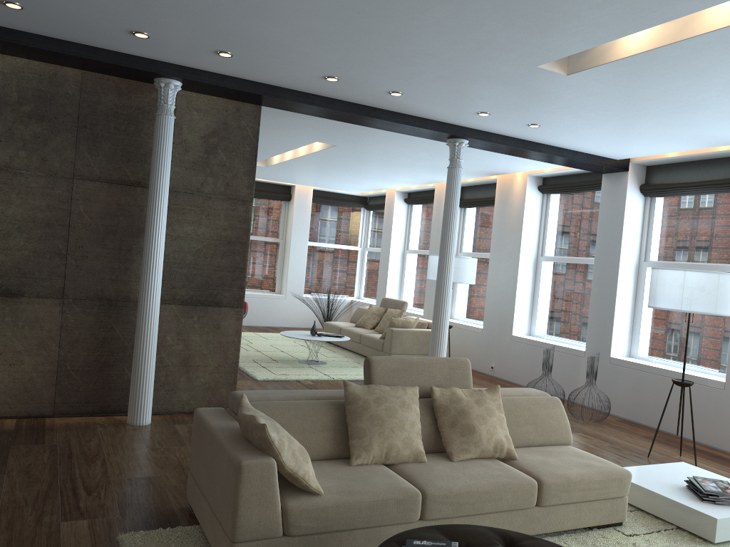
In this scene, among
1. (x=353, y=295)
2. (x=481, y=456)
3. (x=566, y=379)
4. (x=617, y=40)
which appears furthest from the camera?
(x=353, y=295)

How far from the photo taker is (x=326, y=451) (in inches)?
142

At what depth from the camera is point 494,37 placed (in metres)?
3.92

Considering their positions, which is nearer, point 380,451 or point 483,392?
point 380,451

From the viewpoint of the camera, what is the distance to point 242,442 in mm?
3129

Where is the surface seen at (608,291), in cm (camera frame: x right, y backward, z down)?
(294, -763, 22)

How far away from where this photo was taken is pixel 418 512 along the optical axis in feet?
10.8

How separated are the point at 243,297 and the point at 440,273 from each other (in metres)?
2.06

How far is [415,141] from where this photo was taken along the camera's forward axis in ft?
24.3

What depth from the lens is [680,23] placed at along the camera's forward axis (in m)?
3.72

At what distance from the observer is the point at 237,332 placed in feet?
19.5

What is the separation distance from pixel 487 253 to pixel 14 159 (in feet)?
23.6

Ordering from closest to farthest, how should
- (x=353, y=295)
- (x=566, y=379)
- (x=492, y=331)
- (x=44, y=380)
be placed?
(x=44, y=380) → (x=566, y=379) → (x=492, y=331) → (x=353, y=295)

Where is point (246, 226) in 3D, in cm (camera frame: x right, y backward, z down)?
(-111, -591, -44)

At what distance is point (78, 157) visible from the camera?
207 inches

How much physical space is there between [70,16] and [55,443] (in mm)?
3015

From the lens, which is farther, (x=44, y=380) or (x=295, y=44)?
(x=44, y=380)

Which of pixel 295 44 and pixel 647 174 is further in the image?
pixel 647 174

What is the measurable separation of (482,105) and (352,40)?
1733 millimetres

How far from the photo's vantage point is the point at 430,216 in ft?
39.5

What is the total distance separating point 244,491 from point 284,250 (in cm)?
1086

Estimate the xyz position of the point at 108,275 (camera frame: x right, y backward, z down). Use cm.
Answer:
(-220, -540, 2)

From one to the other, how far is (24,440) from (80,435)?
1.26 feet
